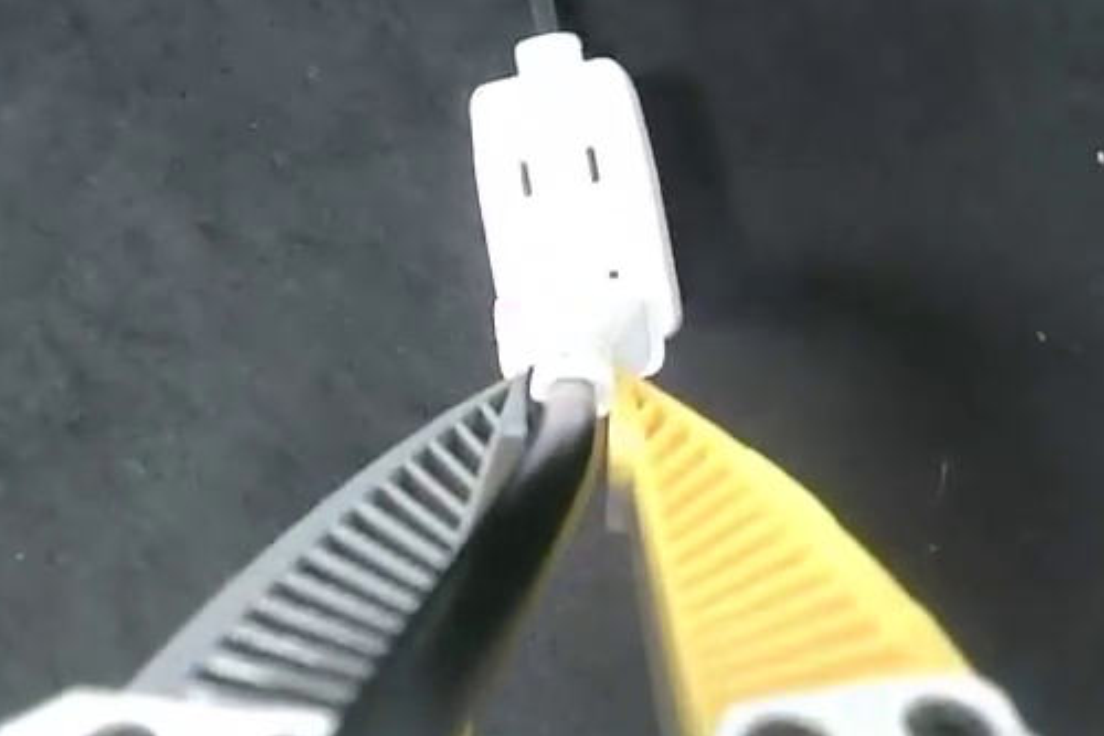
0.01 metres of clearance, enough for the white two-slot outlet socket block? Write 1 for yes and 0 for no.
0
What's the depth of the white two-slot outlet socket block in this frame, in m? Digits only.
0.161
